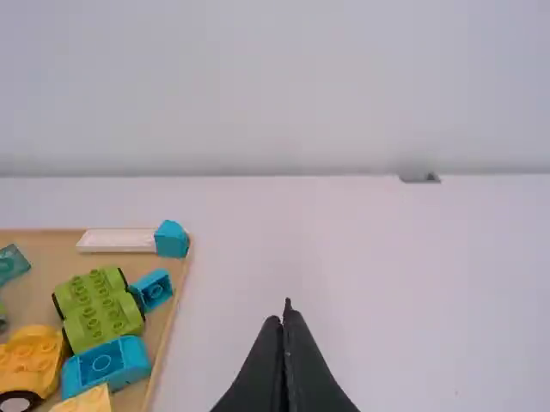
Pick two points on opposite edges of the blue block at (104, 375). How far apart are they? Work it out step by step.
Actual size ≈ 3.7 cm
Endpoints: (94, 348), (111, 392)
Size in pixels = √((111 − 94)² + (392 − 348)²) = 47 px
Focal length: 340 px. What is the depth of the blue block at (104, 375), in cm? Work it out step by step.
Distance = focal length × actual size / size in pixels = 340 × 3.7 / 47 = 26.8 cm
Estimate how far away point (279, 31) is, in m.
0.473
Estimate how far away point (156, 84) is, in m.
0.505
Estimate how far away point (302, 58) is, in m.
0.494
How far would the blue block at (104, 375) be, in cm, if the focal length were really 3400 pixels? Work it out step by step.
Distance = focal length × actual size / size in pixels = 3400 × 3.7 / 47 = 267.7 cm
